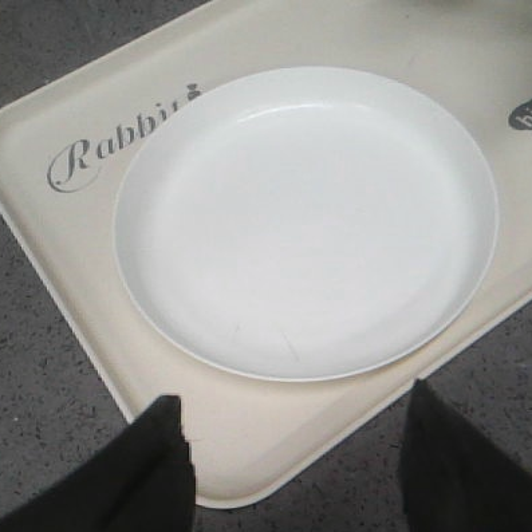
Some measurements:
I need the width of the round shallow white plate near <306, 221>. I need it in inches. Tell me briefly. Somewhere near 7.2in.
